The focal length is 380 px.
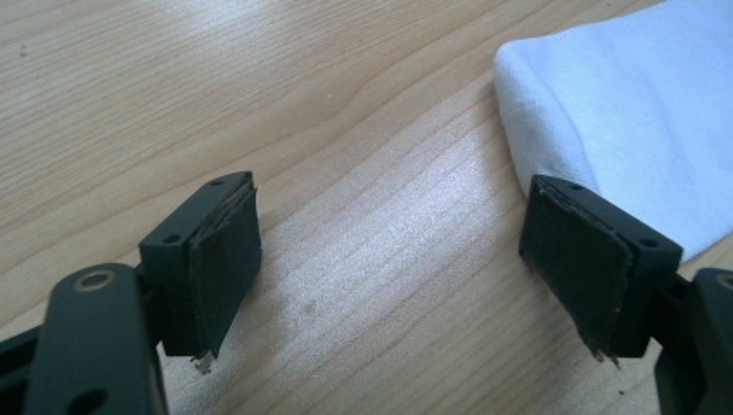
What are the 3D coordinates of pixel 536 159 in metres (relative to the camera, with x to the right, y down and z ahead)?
(0.048, -0.014, 0.106)

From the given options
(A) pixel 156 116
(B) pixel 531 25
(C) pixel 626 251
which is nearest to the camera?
(C) pixel 626 251

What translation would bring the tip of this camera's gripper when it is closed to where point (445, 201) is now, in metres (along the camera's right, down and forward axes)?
(0.019, 0.003, 0.004)

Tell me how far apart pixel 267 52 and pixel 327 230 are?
0.240 feet

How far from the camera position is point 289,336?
0.312 ft

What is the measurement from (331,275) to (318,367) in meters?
0.023

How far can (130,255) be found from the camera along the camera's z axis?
0.337ft

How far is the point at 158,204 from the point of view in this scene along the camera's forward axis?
10.9cm

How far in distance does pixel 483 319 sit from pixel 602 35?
0.114 metres

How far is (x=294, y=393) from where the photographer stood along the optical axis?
3.53 inches

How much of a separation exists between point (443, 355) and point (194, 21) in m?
0.145

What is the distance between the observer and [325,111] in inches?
4.92

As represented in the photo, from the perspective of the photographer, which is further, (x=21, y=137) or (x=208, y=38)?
(x=208, y=38)

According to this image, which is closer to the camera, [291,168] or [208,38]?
[291,168]

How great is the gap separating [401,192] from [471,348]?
0.047 metres

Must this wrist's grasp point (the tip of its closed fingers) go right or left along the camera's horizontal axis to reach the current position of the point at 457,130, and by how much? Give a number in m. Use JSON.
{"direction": "right", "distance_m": 0.025}

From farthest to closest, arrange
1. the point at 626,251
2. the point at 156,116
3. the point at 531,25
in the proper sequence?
the point at 531,25 → the point at 156,116 → the point at 626,251

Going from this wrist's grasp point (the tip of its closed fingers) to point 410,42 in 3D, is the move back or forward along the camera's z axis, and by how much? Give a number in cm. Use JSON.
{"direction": "forward", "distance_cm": 3.2}

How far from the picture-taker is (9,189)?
11.0 centimetres

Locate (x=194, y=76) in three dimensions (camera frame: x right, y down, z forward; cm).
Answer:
(-6.0, -4.6, 13.0)

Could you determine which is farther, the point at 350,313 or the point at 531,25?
the point at 531,25

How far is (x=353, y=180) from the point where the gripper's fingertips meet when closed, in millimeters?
11

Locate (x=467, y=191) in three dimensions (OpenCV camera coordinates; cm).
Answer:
(3.1, -0.5, 11.4)

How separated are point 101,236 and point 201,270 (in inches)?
2.38

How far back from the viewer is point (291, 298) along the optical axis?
0.099 metres

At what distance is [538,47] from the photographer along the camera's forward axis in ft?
0.418

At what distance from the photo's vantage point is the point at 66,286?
0.197ft
